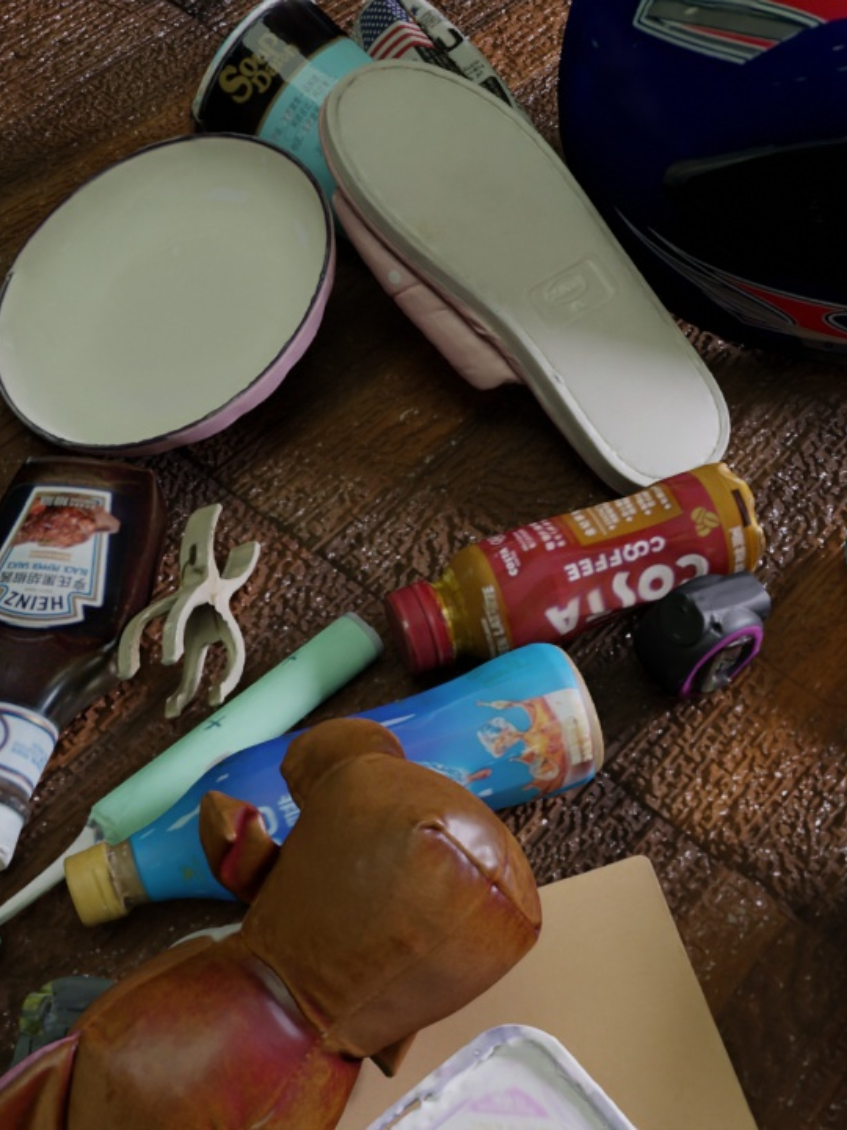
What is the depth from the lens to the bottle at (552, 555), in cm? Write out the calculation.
Edge pixels: (391, 636), (756, 514)
Physical size across the line of sight ≈ 17.8 cm
Apparent size = √((756 − 391)² + (636 − 514)²) = 385 px
Focal length ≈ 1440 px
Depth = focal length × physical size / apparent size = 1440 × 17.8 / 385 = 66.6 cm
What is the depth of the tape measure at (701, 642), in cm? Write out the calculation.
Edge pixels: (632, 634), (763, 634)
Physical size across the line of sight ≈ 5.9 cm
Apparent size = 763 − 632 = 131 px
Depth = focal length × physical size / apparent size = 1440 × 5.9 / 131 = 64.9 cm
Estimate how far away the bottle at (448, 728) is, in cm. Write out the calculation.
Edge pixels: (65, 881), (594, 704)
Physical size across the line of sight ≈ 23.1 cm
Apparent size = √((594 − 65)² + (881 − 704)²) = 558 px
Depth = focal length × physical size / apparent size = 1440 × 23.1 / 558 = 59.6 cm
